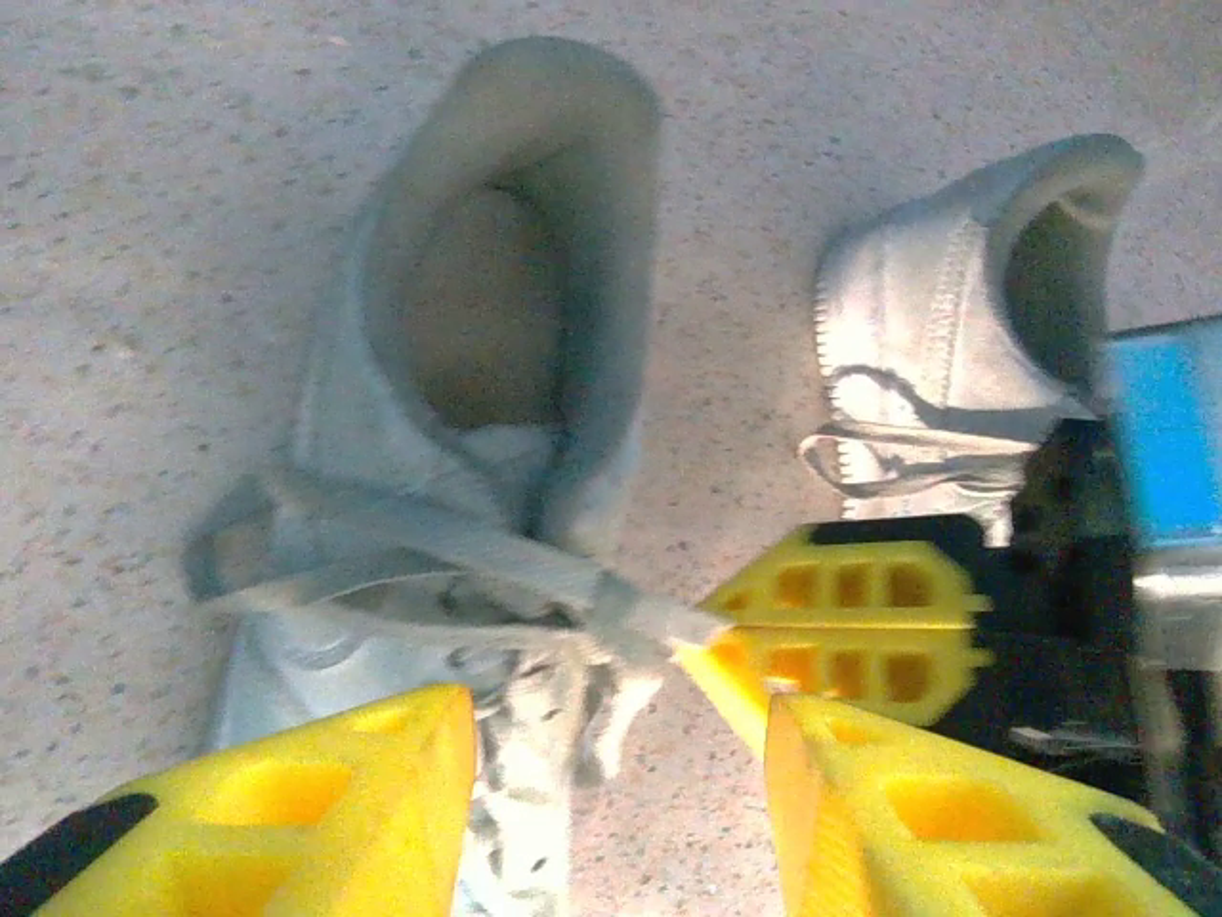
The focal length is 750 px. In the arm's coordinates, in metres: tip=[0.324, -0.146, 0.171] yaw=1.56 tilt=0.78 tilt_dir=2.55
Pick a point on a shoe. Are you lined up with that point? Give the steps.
Shoe: at (961, 323)
Going straight down, the gripper lands at: (470, 672)
Gap right in the picture: about 0.178 m
Gap up in the picture: about 0.107 m
Picture right, in the arm's axes = (cos(yaw), sin(yaw)) = (cos(1.56), sin(1.56)) = (0.011, 1.000)
Picture up, in the arm's axes = (-sin(yaw), cos(yaw)) = (-1.000, 0.011)
Move = gap right * picture right + gap up * picture up = 0.178 * (0.011, 1.000) + 0.107 * (-1.000, 0.011) = (-0.105, 0.179) m
Goal = tip + move = (0.324, -0.146) + (-0.105, 0.179) = (0.219, 0.033) m
Distance to move = sqrt((-0.105)^2 + 0.179^2) = 0.208 m
Lined up (within 0.02 m)? 0.208 >= 0.02, so no
